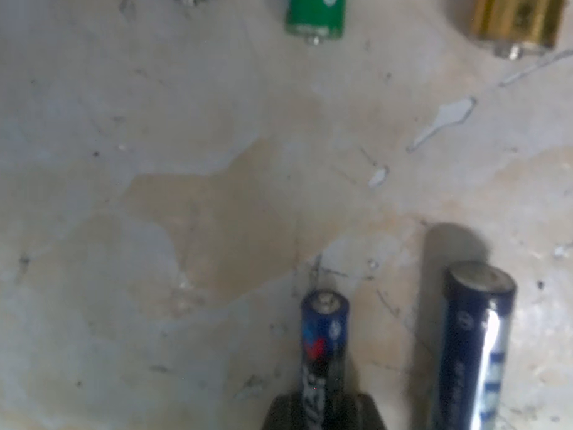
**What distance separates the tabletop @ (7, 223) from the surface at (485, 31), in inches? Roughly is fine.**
4

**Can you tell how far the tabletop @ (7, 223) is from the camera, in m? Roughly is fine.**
0.09

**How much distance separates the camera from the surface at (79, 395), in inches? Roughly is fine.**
4

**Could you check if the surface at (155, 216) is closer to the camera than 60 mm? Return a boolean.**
False

